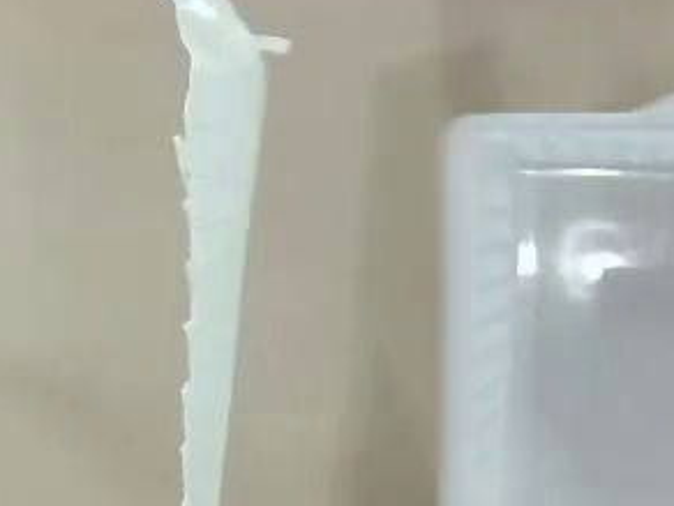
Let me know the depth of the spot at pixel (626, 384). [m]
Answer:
0.310m
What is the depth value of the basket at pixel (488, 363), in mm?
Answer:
287mm
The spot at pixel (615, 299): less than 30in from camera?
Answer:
yes
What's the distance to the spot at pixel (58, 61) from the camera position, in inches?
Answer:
15.4in
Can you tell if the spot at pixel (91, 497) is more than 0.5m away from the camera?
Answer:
no
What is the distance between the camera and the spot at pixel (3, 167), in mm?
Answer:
407mm
